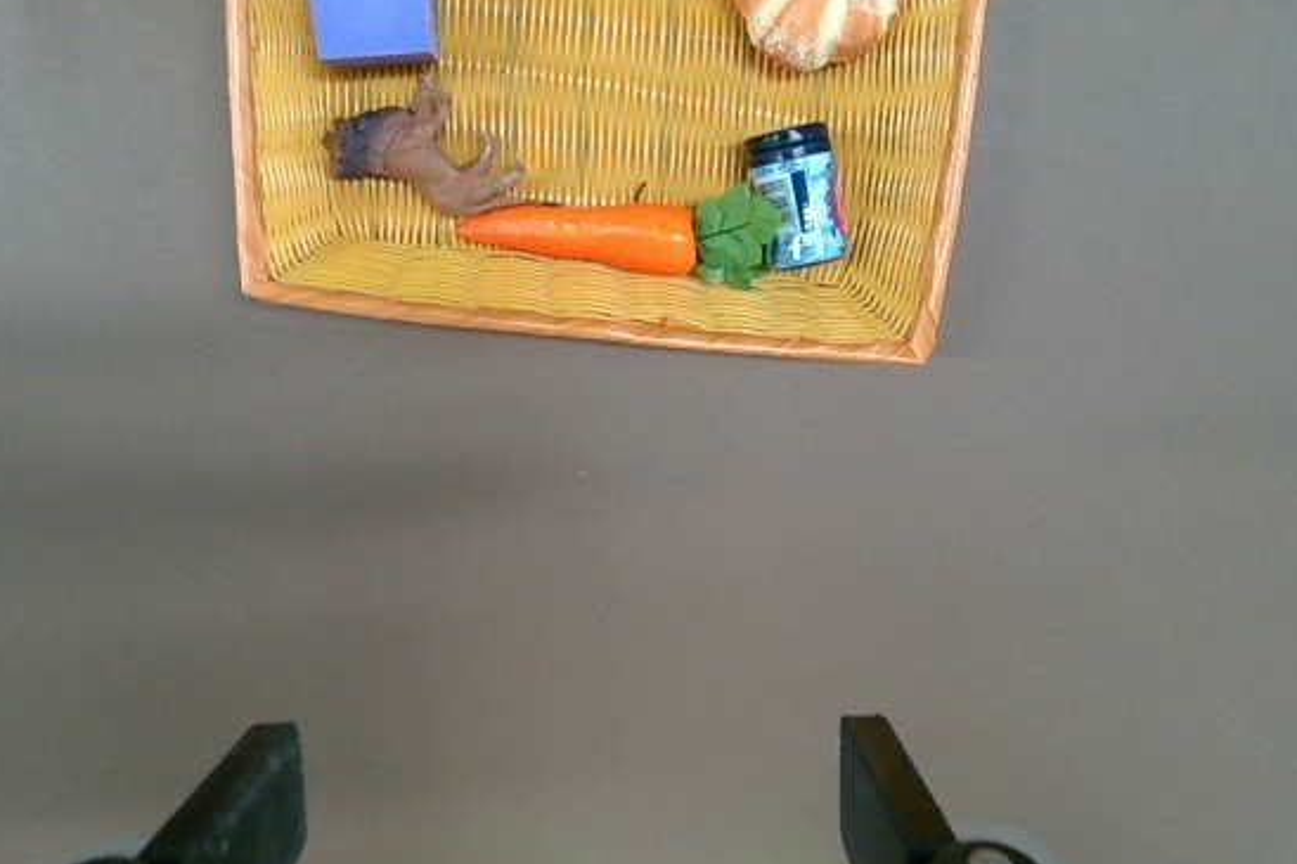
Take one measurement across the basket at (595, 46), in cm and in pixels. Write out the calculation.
Physical size ≈ 39.4 cm
Edge pixels: (230, 94), (973, 94)
Size in the image = 973 - 230 = 743 px
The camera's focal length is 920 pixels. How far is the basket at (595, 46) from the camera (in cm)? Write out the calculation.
Distance from the camera = focal length * physical size / size in the image = 920 * 39.4 / 743 = 48.8 cm
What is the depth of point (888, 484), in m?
0.607
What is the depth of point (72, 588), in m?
0.596
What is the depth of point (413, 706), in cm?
62.6
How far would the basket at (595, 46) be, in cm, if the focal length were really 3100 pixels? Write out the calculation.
Distance from the camera = focal length * physical size / size in the image = 3100 * 39.4 / 743 = 164.4 cm
